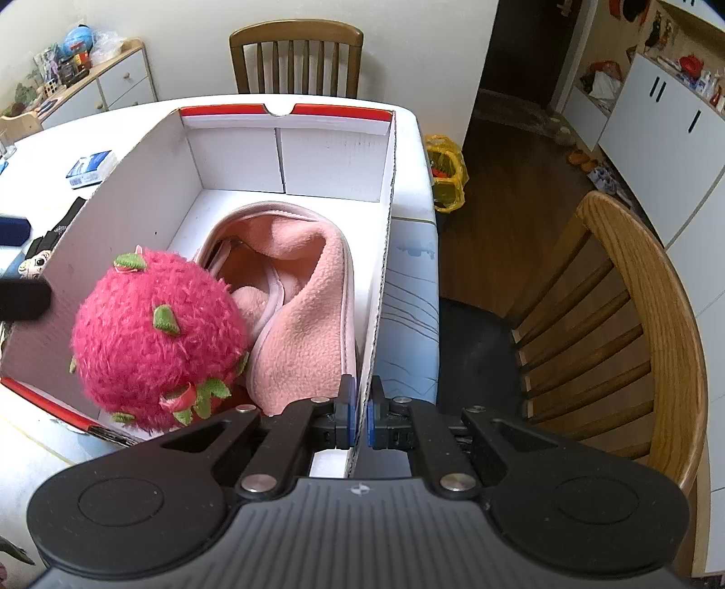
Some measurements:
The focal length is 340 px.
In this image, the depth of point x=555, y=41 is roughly 69 inches.
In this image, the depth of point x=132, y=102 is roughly 35 inches.
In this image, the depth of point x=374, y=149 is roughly 11 inches.
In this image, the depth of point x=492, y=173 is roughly 66 inches.
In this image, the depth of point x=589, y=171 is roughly 72 inches.
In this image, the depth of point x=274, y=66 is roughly 37 inches.
